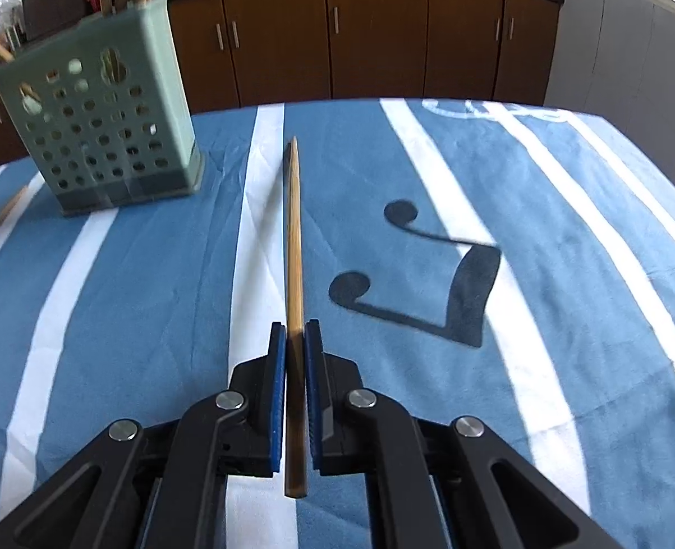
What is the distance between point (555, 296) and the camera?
7.04 inches

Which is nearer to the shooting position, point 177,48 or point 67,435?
point 67,435

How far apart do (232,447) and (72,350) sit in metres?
0.15

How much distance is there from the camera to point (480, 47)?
119.8cm

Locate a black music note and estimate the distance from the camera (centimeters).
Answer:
[472,292], 18.2 centimeters

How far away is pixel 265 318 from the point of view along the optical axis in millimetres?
171

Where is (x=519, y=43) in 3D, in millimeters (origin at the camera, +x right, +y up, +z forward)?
(892, 1030, 1183)

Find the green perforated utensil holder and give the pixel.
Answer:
[106, 133]

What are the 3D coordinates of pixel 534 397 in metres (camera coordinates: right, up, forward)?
(0.097, -0.060, 0.141)

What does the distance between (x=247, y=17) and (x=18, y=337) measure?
127.8 cm

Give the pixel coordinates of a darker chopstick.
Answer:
(293, 228)

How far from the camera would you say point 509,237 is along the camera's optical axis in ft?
0.69

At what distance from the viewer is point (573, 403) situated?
0.448 feet

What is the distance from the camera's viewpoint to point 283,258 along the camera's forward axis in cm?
19.7

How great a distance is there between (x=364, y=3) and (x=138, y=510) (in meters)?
1.43

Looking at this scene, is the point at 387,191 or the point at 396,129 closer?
the point at 387,191

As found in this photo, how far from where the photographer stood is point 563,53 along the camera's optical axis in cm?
116.6

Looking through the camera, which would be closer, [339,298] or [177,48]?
[339,298]

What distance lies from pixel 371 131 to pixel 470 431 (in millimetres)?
280

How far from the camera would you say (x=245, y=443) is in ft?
0.23
